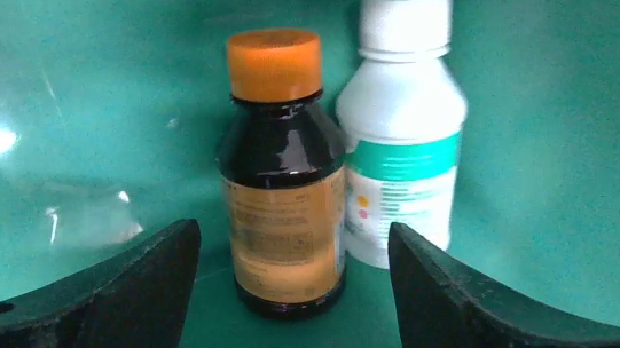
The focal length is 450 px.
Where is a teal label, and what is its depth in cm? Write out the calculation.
Pixel: (382, 161)
Edges: (403, 145), (405, 180)
Apparent span = √((405 - 403)² + (180 - 145)²) = 35 px
Physical span ≈ 1.2 cm
Distance from the camera = focal length × physical span / apparent span = 450 × 1.2 / 35 = 15.4 cm
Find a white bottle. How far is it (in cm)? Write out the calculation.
Pixel: (401, 107)
Edges: (344, 130), (462, 123)
Apparent span = √((462 - 344)² + (130 - 123)²) = 118 px
Physical span ≈ 4.0 cm
Distance from the camera = focal length × physical span / apparent span = 450 × 4.0 / 118 = 15.3 cm
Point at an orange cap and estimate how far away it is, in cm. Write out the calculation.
Pixel: (274, 64)
Edges: (228, 65), (320, 65)
Apparent span = 320 - 228 = 92 px
Physical span ≈ 2.7 cm
Distance from the camera = focal length × physical span / apparent span = 450 × 2.7 / 92 = 13.2 cm
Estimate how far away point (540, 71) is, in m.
0.13
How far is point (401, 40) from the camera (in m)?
0.14
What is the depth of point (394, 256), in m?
0.14
